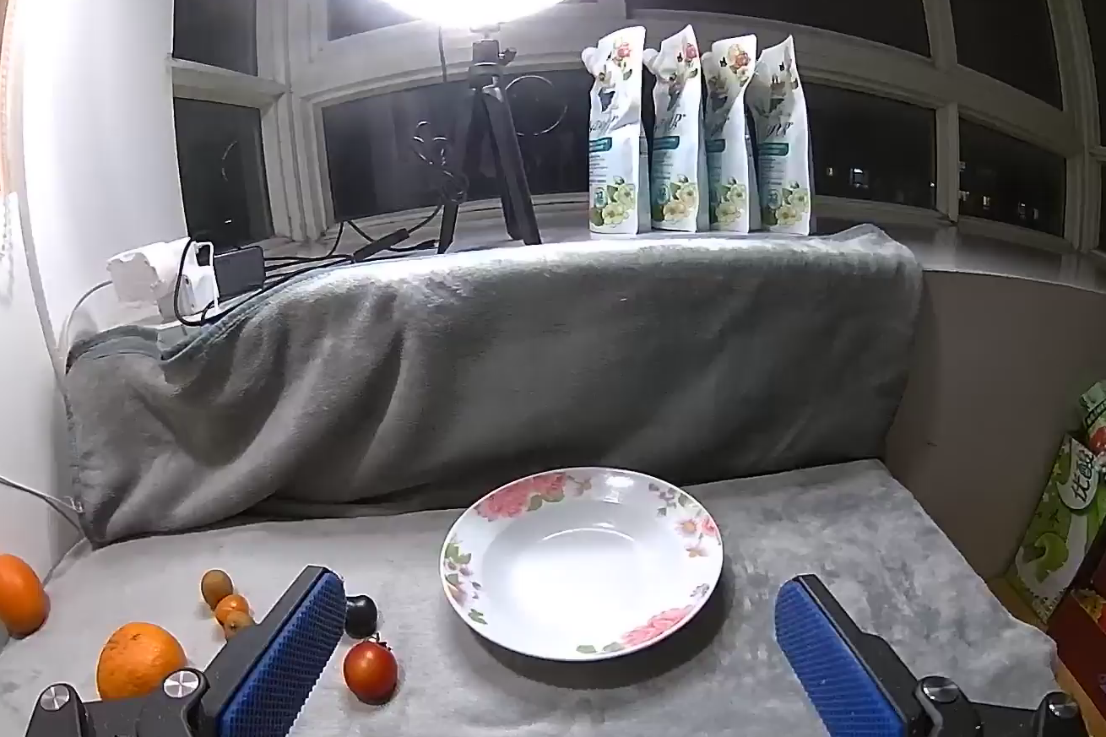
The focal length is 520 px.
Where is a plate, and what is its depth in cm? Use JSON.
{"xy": [582, 560], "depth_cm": 35.3}
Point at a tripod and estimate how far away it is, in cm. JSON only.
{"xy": [486, 100], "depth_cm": 39.4}
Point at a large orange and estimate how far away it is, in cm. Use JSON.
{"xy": [140, 658], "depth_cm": 21.8}
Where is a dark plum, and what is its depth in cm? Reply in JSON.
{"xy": [360, 613], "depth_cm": 30.4}
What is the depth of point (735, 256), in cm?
35.6
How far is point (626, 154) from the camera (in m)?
0.47
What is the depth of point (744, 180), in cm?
47.9
